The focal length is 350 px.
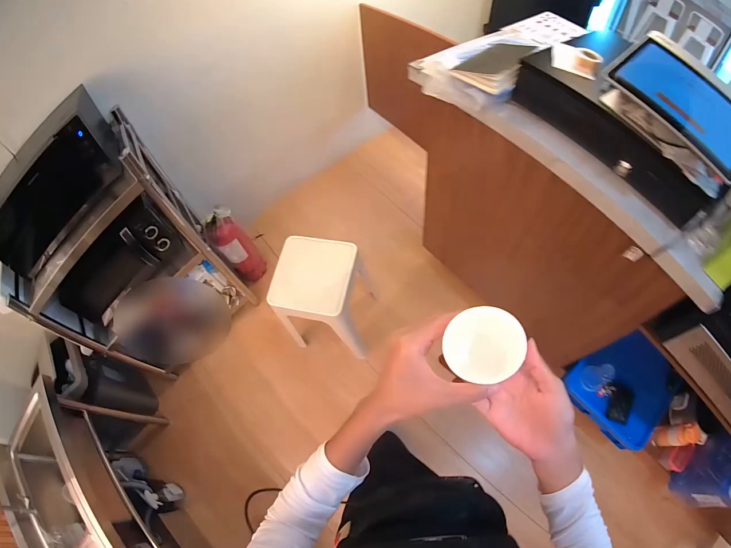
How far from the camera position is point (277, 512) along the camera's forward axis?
0.33 metres

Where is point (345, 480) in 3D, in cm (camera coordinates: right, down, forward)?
(-3.0, 21.7, 32.9)

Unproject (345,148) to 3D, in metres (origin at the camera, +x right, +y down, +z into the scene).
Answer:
(-0.115, -0.616, 1.667)

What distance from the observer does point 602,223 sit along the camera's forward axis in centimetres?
55.4

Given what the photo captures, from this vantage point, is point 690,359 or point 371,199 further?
point 371,199

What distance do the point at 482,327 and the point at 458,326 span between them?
0.066 ft

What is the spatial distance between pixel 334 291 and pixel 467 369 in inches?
30.20

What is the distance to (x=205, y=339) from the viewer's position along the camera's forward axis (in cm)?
134.8

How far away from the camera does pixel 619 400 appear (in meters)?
0.90

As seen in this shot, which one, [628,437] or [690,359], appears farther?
[628,437]

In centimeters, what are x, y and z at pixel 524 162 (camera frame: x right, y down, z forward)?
(30.7, -22.8, 62.3)

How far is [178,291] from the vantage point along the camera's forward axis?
120.4 cm

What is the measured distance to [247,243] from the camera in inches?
54.26

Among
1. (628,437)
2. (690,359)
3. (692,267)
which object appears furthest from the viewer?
(628,437)

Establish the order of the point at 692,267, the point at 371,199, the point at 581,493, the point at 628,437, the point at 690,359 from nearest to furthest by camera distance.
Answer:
the point at 581,493 → the point at 692,267 → the point at 690,359 → the point at 628,437 → the point at 371,199

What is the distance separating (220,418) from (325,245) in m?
0.92

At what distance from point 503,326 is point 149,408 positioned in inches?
63.99

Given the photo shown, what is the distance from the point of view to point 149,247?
99.4 centimetres

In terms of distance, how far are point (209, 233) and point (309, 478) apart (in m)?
1.05

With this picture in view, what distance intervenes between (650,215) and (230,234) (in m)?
1.30

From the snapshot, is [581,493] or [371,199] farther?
[371,199]

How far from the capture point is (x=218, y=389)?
4.497ft

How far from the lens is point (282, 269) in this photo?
1073 mm
